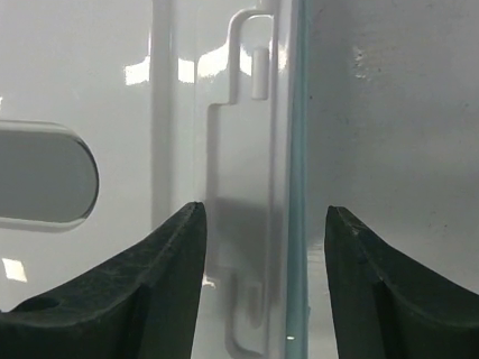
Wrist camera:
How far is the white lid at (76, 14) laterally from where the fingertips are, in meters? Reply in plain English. The lateral move that lines the hand up with the white lid at (76, 14) is 0.062 meters left.
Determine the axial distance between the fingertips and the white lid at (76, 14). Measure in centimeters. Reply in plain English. Measured along the approach axis, the fingertips are short of the white lid at (76, 14) by 5.7 centimeters.
